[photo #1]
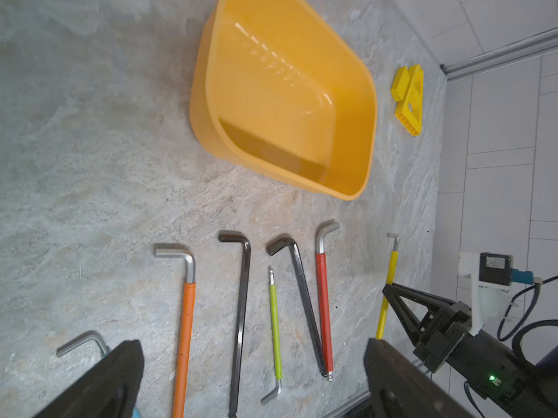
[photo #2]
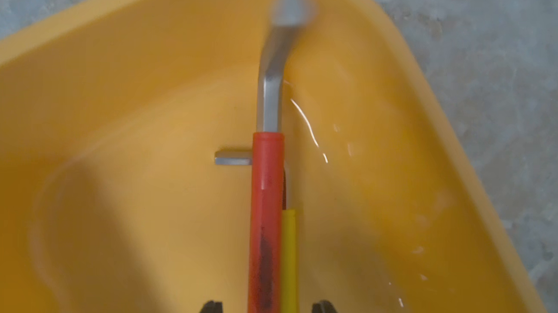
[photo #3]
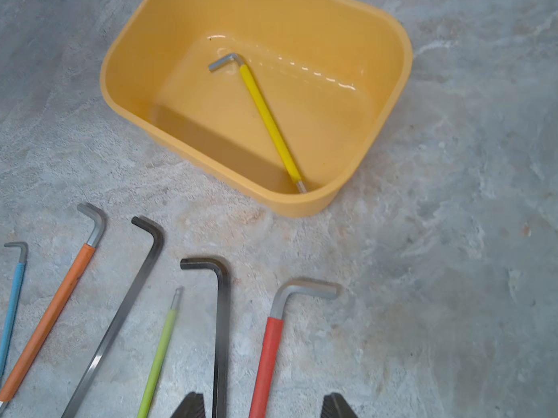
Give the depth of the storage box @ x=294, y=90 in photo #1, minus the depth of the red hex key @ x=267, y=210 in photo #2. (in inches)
7.8 inches
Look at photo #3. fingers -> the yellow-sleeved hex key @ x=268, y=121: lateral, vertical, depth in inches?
0.1 inches right / 2.9 inches up / 9.2 inches forward
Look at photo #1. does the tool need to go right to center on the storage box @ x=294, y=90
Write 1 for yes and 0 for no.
1
